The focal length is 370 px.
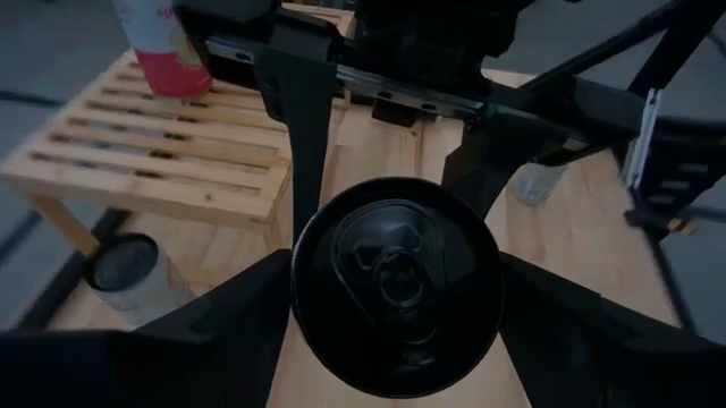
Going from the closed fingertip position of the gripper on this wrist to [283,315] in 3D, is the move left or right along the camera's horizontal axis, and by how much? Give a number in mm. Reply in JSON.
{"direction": "left", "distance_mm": 31}

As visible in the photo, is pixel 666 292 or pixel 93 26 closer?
pixel 666 292

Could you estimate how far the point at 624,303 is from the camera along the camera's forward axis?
0.457 metres

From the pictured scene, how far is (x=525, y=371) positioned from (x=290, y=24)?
135 mm

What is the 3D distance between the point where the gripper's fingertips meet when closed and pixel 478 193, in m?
0.057

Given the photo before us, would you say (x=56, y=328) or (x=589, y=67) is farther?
(x=589, y=67)

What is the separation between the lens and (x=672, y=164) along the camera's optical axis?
2.161ft

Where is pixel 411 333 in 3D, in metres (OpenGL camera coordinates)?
(0.012, -0.033, -0.095)

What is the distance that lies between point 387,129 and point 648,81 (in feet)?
1.356

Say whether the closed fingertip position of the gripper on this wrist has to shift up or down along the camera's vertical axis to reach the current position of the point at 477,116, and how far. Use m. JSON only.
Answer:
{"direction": "up", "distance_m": 0.059}

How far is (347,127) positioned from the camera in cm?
64.3

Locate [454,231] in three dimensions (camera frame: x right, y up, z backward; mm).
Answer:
(24, -7, -101)

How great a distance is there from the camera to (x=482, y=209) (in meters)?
0.147

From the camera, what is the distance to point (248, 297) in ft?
0.239

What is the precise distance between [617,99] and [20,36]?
11.417ft

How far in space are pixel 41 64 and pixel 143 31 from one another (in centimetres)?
273.0

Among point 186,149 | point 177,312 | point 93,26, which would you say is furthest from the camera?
point 93,26

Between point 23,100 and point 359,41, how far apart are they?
2719 mm

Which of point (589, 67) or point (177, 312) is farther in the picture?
point (589, 67)

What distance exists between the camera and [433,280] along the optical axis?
0.098m

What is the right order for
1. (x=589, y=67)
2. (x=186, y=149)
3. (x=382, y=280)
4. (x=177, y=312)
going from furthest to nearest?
(x=589, y=67), (x=186, y=149), (x=382, y=280), (x=177, y=312)

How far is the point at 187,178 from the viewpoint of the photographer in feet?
1.076

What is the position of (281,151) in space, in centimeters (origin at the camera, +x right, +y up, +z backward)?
(-8.0, 5.4, -35.4)

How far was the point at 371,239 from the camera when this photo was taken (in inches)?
3.88

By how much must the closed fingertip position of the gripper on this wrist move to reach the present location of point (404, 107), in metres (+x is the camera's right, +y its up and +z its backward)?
(0.008, 0.066, -0.062)

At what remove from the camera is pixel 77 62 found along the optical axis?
227.7 cm

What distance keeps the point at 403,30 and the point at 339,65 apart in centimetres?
2.9
